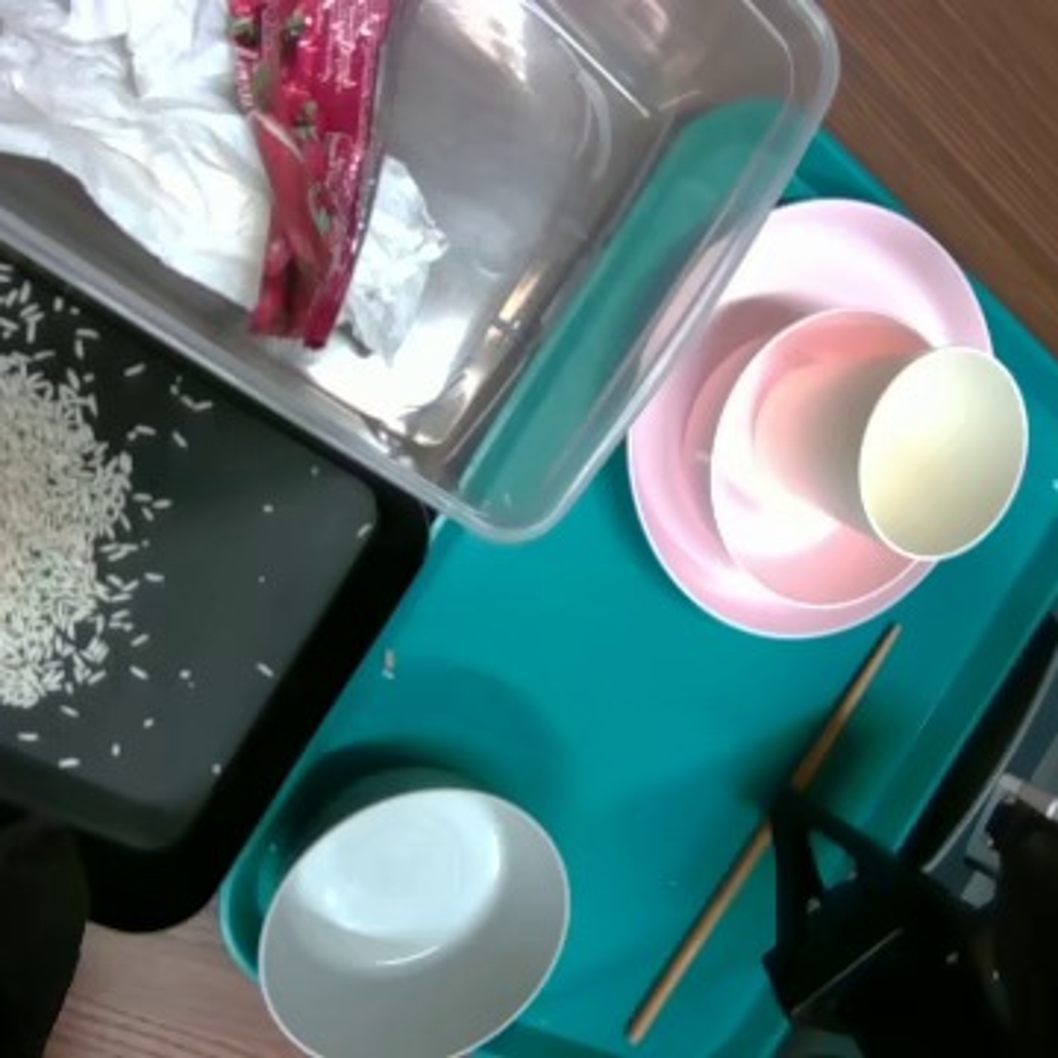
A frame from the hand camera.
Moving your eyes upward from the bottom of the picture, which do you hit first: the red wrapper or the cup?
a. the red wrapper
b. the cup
b. the cup
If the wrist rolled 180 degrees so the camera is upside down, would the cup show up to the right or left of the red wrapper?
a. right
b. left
b. left
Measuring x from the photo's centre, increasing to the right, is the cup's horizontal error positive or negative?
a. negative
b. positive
b. positive
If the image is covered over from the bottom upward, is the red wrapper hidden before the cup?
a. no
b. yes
a. no
